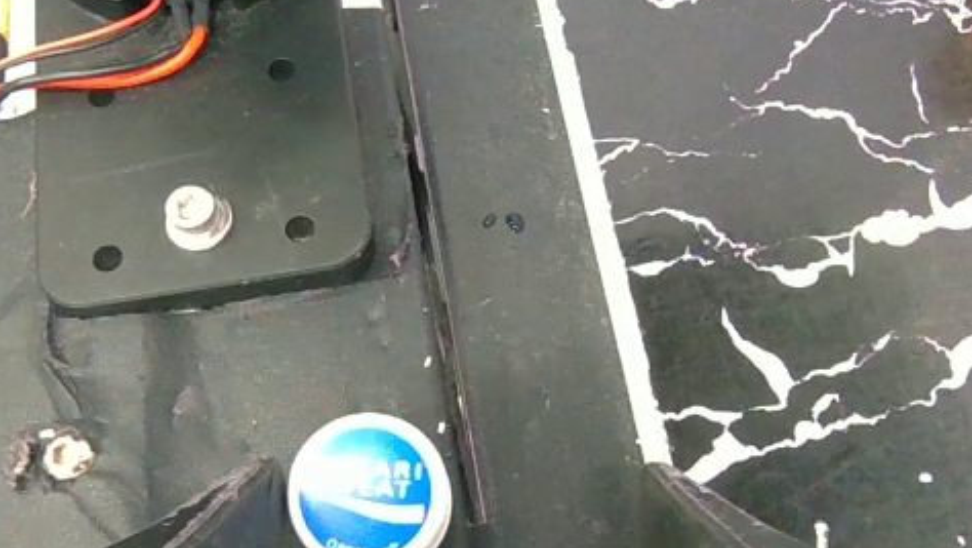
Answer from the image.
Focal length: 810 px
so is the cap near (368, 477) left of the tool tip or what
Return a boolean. True
